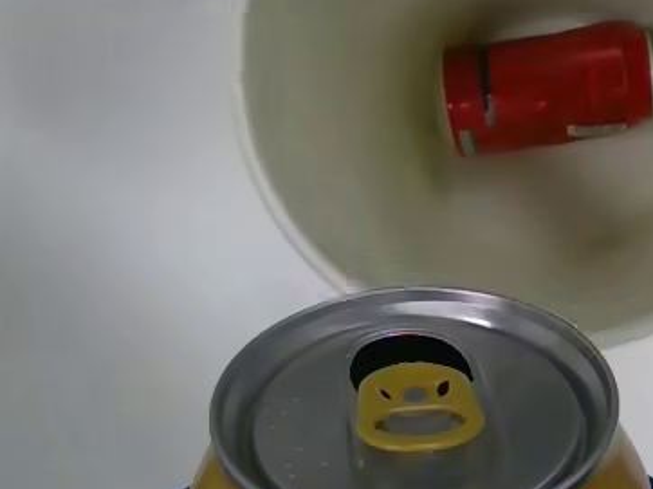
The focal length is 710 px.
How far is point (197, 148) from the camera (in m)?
0.52
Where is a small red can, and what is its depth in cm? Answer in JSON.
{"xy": [551, 87], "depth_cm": 40.0}
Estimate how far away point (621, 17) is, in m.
0.41
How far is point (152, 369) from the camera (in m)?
0.53
